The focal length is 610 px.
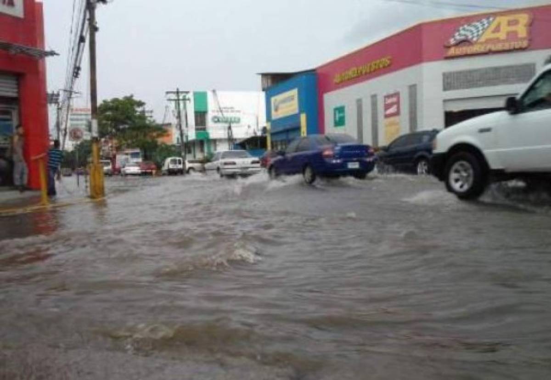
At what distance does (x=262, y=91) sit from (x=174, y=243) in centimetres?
5630

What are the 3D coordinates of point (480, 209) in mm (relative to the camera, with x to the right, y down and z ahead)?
(2735, 260, 8156)

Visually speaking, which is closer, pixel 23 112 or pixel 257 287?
pixel 257 287

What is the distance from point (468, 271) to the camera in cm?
479

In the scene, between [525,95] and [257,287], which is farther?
[525,95]

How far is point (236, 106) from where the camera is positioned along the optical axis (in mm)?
68875

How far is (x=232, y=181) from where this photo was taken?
71.9 ft

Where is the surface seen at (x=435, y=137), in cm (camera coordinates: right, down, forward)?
(256, -83, 976)

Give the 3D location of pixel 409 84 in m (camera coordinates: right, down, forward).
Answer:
(6.11, -4.81, 27.98)

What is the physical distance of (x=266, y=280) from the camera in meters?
4.91

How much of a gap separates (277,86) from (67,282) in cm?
3969

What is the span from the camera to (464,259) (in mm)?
5188

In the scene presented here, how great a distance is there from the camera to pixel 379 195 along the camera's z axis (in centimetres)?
1109

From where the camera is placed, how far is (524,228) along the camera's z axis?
654cm

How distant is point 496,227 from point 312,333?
3863mm

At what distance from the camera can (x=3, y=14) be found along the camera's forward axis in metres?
15.8

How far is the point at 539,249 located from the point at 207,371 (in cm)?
364

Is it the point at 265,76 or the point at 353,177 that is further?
the point at 265,76

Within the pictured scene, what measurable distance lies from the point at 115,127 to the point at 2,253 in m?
55.6

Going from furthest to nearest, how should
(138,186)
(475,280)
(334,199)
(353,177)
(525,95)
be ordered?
(138,186)
(353,177)
(334,199)
(525,95)
(475,280)

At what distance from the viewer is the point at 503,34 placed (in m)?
25.2

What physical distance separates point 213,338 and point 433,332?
1.25 metres

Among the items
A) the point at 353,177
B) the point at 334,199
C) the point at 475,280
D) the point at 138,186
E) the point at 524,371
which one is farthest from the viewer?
the point at 138,186
